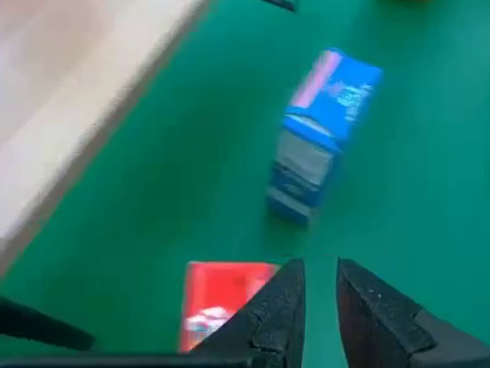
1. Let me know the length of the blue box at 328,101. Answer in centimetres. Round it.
approximately 13 centimetres
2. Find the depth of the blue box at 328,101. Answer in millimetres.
approximately 223 millimetres
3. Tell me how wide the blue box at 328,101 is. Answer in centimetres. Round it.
approximately 4 centimetres
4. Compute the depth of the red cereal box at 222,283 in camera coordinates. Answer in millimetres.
approximately 172 millimetres
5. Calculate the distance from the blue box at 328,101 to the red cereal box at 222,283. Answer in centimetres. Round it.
approximately 12 centimetres
